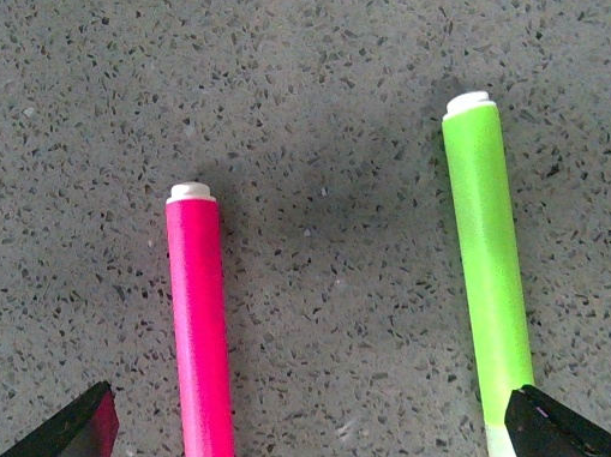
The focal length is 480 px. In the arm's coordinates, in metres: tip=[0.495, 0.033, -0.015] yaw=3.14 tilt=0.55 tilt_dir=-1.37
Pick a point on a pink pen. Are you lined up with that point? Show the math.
Pink pen: at (192, 208)
Going straight down, the gripper lands at: (307, 366)
Offset right in the picture ≈ -0.034 m
Offset up in the picture ≈ 0.047 m
Picture right, in the arm's axes = (cos(yaw), sin(yaw)) = (cos(3.14), sin(3.14)) = (-1.000, 0.002)
Picture up, in the arm's axes = (-sin(yaw), cos(yaw)) = (-0.002, -1.000)
Move = offset right * picture right + offset up * picture up = -0.034 * (-1.000, 0.002) + 0.047 * (-0.002, -1.000) = (0.034, -0.047) m
New position = tip + move = (0.495, 0.033) + (0.034, -0.047) = (0.529, -0.014) m
Length of the move = sqrt(0.034^2 + (-0.047)^2) = 0.058 m
Lined up (within 0.02 m)? 0.058 >= 0.02, so no
